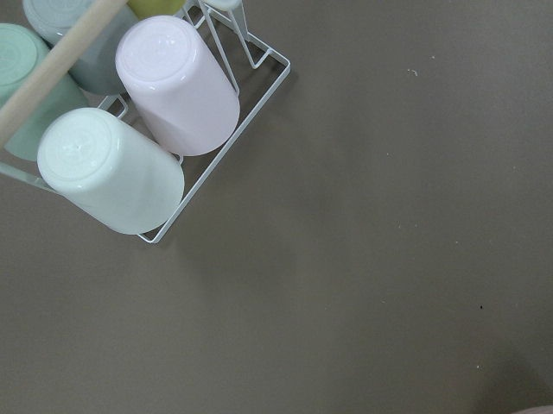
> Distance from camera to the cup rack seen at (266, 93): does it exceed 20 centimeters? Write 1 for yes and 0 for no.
1
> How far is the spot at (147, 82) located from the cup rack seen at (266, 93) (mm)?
170 millimeters.
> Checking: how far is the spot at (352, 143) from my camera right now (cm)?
40.1 centimeters.
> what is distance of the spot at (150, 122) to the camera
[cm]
28.7 centimeters.
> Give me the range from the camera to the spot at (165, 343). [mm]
377 millimeters.
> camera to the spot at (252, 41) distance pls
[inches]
16.4 inches.
